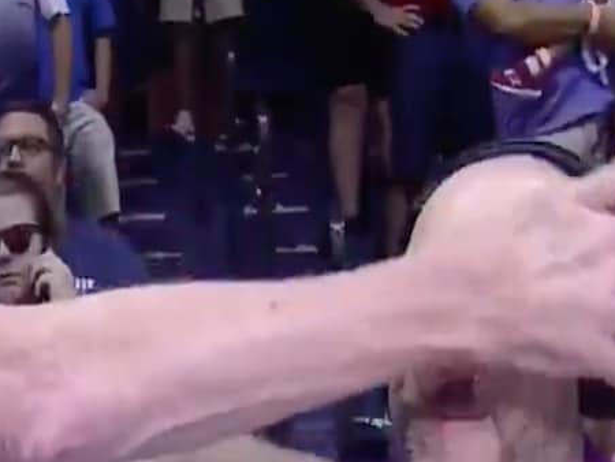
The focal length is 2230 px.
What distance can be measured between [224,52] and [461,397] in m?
5.09

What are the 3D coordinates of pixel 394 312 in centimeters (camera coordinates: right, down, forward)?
(4, 4, 113)

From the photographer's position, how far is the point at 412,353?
3.71ft

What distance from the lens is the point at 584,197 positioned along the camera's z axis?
3.71ft

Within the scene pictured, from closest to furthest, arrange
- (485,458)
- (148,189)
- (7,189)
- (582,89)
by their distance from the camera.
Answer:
(485,458)
(7,189)
(582,89)
(148,189)

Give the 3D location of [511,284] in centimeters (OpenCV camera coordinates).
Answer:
(10, 3, 110)

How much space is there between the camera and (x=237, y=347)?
115cm

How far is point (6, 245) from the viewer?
124 inches

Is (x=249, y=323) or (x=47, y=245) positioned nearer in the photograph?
(x=249, y=323)

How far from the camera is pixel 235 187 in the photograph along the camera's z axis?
239 inches

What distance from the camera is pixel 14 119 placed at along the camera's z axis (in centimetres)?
378

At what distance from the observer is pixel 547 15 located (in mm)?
4807

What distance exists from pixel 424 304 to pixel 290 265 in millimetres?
4224

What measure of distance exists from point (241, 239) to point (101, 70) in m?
0.57

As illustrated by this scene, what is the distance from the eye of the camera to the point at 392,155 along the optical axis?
17.0 feet

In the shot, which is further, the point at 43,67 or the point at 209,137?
the point at 209,137

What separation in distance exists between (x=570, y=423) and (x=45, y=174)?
2.29m

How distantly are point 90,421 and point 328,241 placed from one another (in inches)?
170

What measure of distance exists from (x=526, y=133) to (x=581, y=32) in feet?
1.28

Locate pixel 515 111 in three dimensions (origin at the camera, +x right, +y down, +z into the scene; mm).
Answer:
(440, -252, 4779)

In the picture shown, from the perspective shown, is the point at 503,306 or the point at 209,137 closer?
the point at 503,306

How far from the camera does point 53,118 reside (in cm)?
395

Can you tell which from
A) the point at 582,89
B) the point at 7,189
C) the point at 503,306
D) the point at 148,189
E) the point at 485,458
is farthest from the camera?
the point at 148,189
